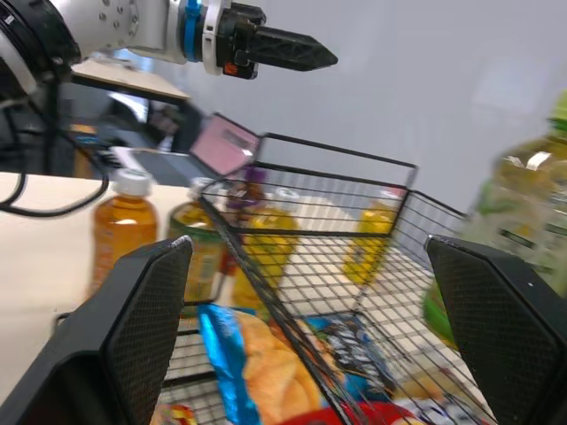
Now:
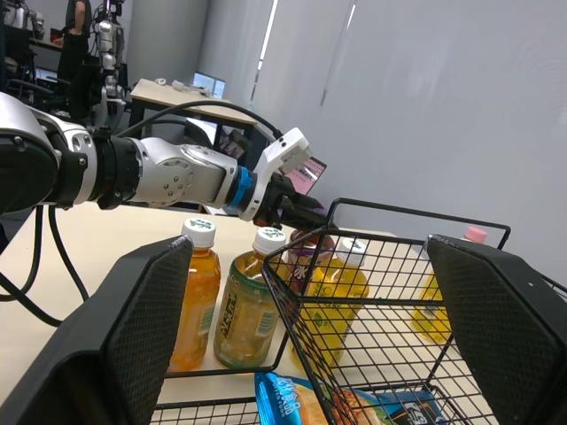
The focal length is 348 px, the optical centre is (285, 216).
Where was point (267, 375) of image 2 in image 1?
[208, 307]
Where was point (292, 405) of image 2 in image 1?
[234, 328]
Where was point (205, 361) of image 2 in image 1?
hidden
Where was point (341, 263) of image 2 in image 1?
[274, 208]
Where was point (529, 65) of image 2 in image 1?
[439, 37]
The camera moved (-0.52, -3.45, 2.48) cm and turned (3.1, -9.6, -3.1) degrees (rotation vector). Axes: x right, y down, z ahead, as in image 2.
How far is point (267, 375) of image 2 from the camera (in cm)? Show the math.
Match in image 1: (208, 307)
Lens distortion: small
With the camera's turn undone = (208, 307) rotated by (-3.1, 9.6, 3.1) degrees = (262, 322)
Parallax in y = 322 - 375 = -53 px
Pixels from centre = 322 - 216 = 106 px
Depth = (focal length * move down - pixels from centre * move ahead) / parallax = (348 * (-3.45) - 106 * 2.48) / (-53) = (-1200.6 - 262.88) / (-53) = -1463.48 / (-53) = 27.6 cm
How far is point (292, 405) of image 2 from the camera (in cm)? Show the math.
Match in image 1: (234, 328)
Lens distortion: small
With the camera's turn undone = (234, 328) rotated by (-3.1, 9.6, 3.1) degrees = (286, 346)
Parallax in y = 346 - 405 = -59 px
Pixels from centre = 346 - 216 = 130 px
Depth = (focal length * move down - pixels from centre * move ahead) / parallax = (348 * (-3.45) - 130 * 2.48) / (-59) = (-1200.6 - 322.4) / (-59) = -1523 / (-59) = 25.8 cm
